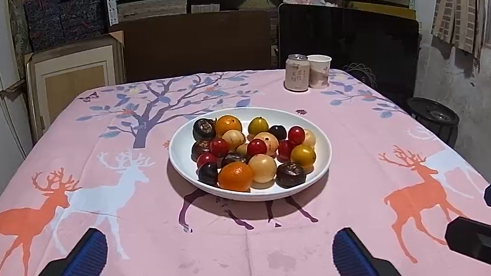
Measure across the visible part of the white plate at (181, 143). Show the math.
Real size ~ 25.2 cm
Opposite edges: (169, 154), (331, 154)
Apparent size = 331 - 169 = 162 px
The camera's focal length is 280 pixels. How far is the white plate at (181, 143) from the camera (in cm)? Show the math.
Distance from the camera = focal length * real size / apparent size = 280 * 25.2 / 162 = 43.6 cm
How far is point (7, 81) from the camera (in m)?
1.248
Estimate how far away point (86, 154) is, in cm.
48.3
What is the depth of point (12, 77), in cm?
129.3
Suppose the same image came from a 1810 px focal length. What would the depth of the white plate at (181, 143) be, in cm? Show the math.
Distance from the camera = focal length * real size / apparent size = 1810 * 25.2 / 162 = 281.6 cm
